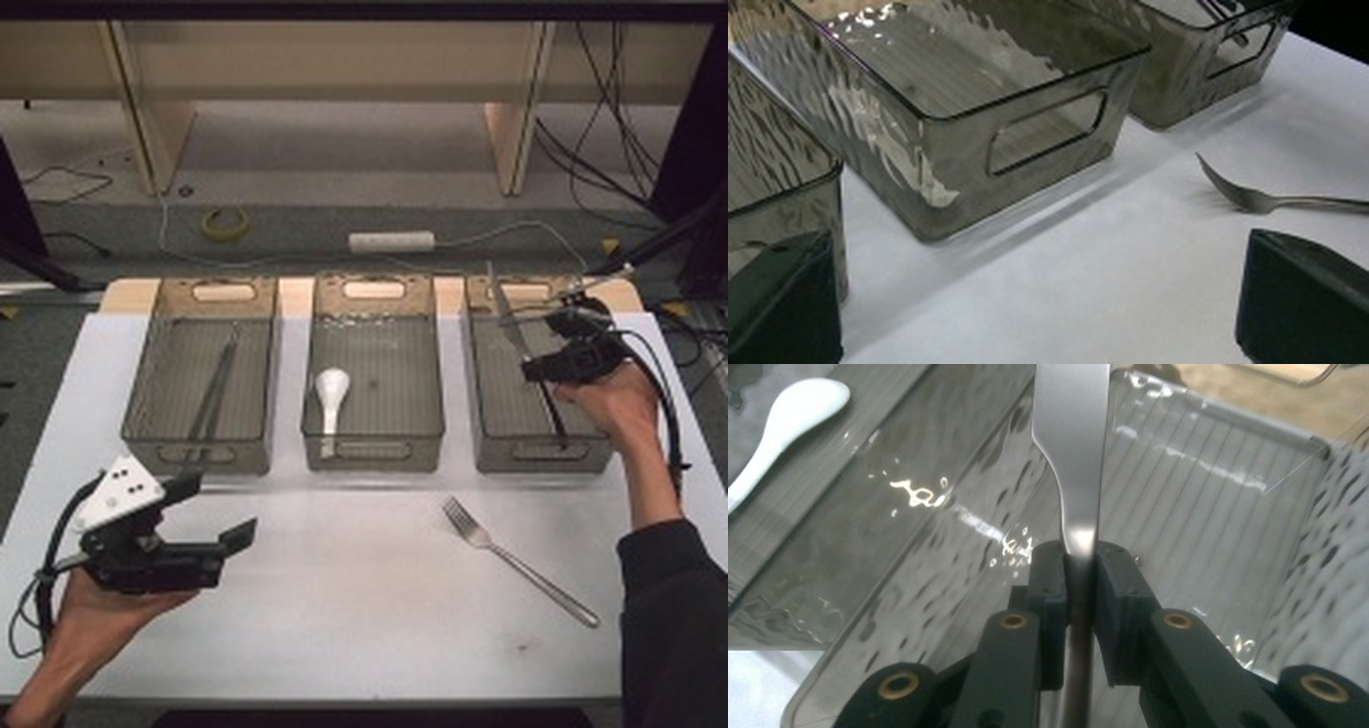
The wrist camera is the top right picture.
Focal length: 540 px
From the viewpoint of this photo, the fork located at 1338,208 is 35.4 centimetres away.
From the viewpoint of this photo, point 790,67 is 31.3 centimetres away.
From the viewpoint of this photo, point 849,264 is 24.9 centimetres away.
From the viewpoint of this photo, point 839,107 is 27.9 centimetres away.
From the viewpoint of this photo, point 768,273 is 7.5 centimetres away.
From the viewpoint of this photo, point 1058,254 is 28.0 centimetres away.
